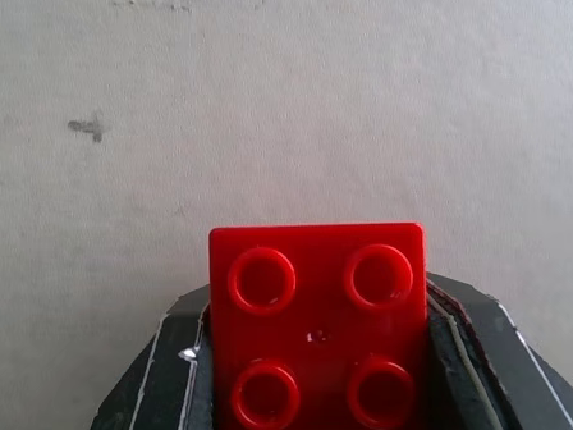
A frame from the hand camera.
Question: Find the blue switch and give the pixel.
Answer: blue switch not visible

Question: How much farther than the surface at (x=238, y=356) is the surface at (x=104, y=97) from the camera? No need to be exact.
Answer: 2 inches

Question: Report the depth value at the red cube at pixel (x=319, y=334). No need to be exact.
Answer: 3 inches

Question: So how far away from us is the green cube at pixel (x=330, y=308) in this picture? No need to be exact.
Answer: no green cube in view

